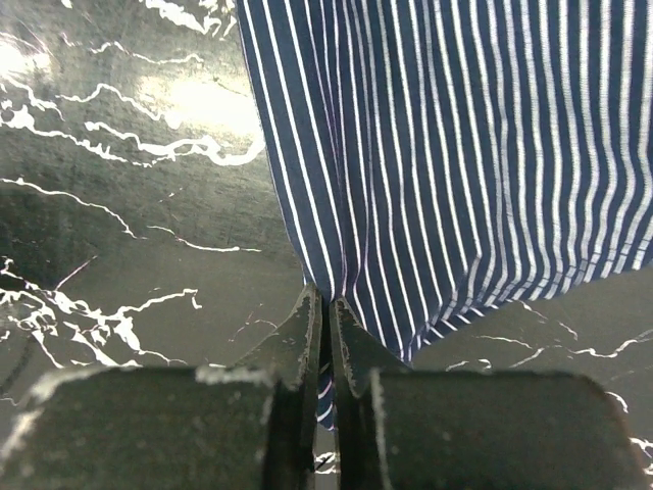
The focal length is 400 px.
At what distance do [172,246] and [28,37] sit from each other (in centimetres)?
10.4

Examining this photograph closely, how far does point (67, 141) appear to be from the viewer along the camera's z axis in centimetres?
17.7

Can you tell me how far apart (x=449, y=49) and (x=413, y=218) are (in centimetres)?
6.3

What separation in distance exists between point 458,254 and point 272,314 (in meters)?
0.092

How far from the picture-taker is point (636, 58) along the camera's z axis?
0.449ft

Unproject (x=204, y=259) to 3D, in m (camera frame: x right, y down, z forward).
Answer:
(-0.060, 0.005, 0.189)

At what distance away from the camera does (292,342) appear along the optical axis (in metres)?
0.094

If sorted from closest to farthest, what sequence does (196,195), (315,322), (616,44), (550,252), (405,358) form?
(405,358) → (315,322) → (616,44) → (550,252) → (196,195)

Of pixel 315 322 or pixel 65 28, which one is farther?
pixel 65 28

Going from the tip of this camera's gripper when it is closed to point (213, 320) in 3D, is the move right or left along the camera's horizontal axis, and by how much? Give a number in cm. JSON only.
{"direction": "left", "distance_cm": 5.6}

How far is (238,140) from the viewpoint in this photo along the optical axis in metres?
0.171

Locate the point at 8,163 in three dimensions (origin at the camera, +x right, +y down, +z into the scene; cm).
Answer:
(-14.9, -4.0, 18.3)

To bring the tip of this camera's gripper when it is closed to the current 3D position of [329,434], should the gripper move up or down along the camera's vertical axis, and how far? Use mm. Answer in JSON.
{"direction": "down", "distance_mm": 81}

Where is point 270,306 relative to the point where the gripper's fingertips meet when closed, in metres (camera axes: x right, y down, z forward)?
(-0.027, 0.008, 0.045)

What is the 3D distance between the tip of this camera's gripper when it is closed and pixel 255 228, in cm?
5.5

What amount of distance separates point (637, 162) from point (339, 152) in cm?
11.1

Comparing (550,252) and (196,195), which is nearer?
(550,252)

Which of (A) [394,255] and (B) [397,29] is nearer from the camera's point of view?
(B) [397,29]

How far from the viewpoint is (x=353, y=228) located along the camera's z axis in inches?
6.35

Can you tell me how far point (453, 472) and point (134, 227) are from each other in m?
0.190

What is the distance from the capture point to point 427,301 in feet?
0.565

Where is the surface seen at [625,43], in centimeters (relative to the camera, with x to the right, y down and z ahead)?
(10.1, -7.1, 13.6)

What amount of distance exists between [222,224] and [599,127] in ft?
0.512

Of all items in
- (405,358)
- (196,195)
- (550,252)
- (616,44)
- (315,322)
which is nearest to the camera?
(405,358)

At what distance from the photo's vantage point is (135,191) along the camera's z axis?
0.182 metres

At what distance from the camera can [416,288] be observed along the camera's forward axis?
171mm

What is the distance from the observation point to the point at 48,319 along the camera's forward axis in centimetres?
20.7
